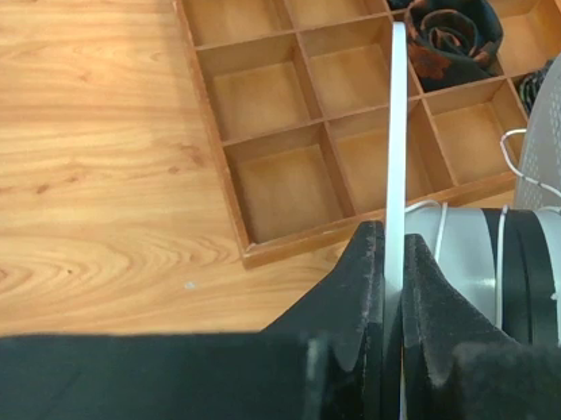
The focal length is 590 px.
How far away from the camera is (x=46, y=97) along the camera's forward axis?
0.511 meters

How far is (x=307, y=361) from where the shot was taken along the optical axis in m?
0.037

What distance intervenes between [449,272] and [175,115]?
0.391 metres

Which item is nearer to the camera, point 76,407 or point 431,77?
point 76,407

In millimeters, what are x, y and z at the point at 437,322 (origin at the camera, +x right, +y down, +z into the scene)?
(23, 17, 86)

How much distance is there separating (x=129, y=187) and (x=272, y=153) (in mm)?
114

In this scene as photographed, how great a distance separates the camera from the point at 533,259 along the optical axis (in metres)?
0.155

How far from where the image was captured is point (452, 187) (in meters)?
0.453

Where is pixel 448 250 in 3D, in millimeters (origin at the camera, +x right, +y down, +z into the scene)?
(47, 12, 161)

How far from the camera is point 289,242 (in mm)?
434

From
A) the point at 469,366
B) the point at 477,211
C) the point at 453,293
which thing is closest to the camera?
the point at 469,366

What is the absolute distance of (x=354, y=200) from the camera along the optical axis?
0.467 meters

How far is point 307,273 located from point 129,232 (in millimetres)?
140

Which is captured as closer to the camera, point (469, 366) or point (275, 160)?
point (469, 366)

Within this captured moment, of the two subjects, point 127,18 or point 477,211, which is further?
point 127,18

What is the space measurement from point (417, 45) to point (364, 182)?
0.405 feet

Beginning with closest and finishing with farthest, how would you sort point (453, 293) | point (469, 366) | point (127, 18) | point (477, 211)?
1. point (469, 366)
2. point (453, 293)
3. point (477, 211)
4. point (127, 18)

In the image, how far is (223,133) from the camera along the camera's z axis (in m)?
0.502

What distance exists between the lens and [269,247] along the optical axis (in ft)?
1.412

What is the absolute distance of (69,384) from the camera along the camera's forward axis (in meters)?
0.036

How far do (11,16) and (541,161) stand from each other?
48.4cm

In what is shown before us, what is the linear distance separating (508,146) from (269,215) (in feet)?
0.738

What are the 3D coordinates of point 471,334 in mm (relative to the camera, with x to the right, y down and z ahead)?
(27, 18, 80)
